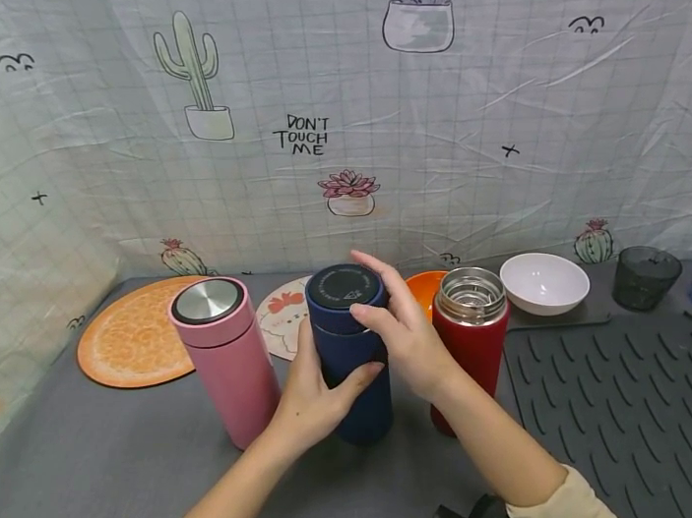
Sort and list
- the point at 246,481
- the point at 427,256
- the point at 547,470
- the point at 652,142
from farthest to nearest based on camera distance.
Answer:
the point at 427,256, the point at 652,142, the point at 246,481, the point at 547,470

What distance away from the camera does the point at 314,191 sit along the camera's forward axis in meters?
0.643

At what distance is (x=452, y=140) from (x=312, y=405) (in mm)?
386

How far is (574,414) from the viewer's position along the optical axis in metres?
0.492

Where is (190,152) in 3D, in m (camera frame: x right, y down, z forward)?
(-0.204, -0.156, 0.617)

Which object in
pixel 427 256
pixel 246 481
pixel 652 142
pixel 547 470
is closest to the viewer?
pixel 547 470

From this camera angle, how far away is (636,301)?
1.977 ft

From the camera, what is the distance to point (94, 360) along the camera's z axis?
635mm

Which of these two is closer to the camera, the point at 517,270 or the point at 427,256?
the point at 517,270

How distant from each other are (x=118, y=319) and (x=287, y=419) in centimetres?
41.0

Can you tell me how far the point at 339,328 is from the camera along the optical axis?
1.239 feet

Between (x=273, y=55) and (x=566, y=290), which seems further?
(x=566, y=290)

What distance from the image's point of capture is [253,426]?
1.576 ft

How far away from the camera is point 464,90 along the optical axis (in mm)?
529

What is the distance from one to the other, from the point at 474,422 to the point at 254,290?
0.509m

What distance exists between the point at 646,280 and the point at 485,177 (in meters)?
0.254

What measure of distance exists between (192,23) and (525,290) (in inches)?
21.72

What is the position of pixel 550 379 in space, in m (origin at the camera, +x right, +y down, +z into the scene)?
(0.237, 0.155, 0.531)

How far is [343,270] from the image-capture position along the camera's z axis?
0.393 meters

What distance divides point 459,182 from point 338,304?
1.099 ft

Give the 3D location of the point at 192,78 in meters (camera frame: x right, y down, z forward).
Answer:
(-0.180, -0.236, 0.545)

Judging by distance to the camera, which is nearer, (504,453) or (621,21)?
(504,453)

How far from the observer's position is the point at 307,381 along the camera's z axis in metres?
0.404
